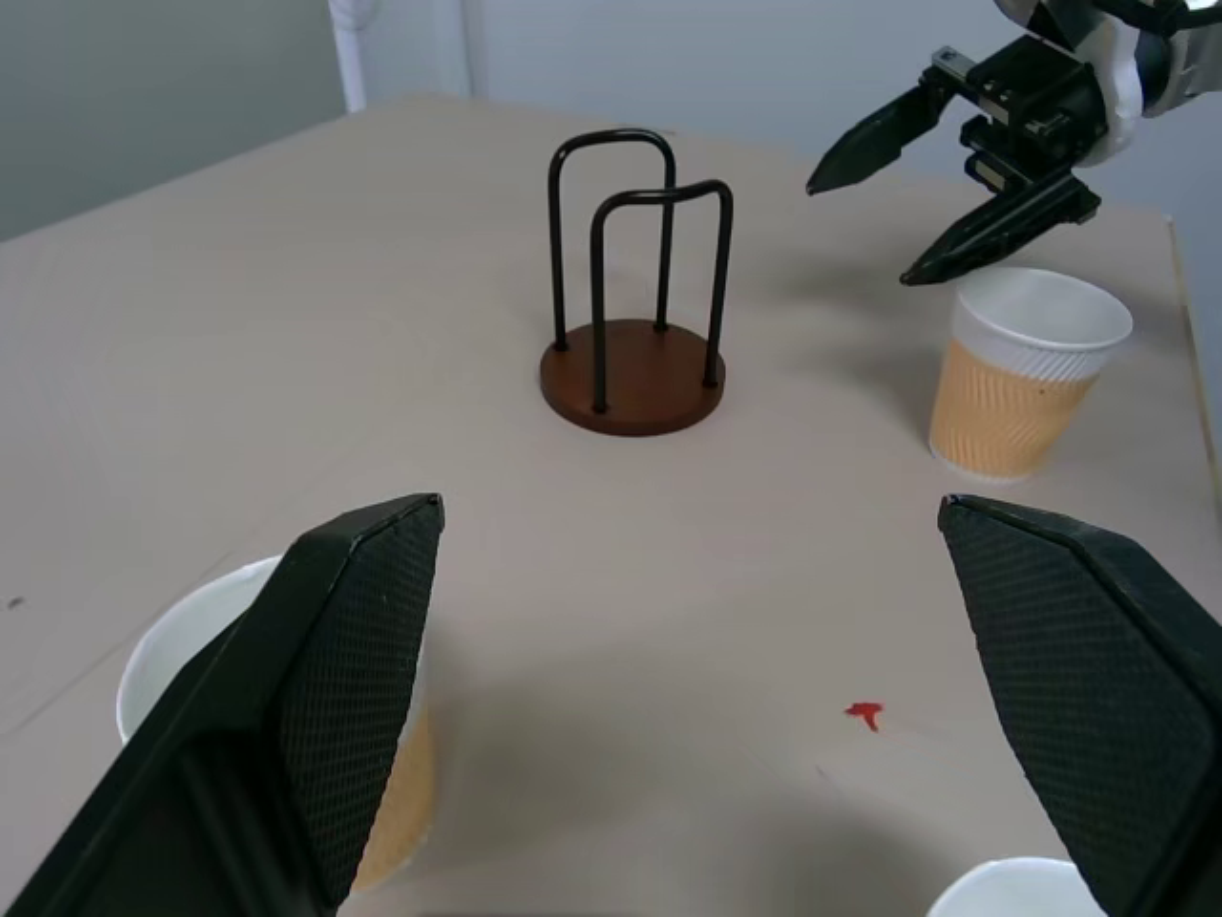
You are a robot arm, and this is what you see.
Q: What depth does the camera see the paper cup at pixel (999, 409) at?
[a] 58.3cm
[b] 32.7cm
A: b
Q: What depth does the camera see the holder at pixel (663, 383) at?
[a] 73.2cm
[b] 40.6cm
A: b
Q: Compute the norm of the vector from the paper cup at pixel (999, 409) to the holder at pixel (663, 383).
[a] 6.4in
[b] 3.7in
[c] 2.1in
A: a
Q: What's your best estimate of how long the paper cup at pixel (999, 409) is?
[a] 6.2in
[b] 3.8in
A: b
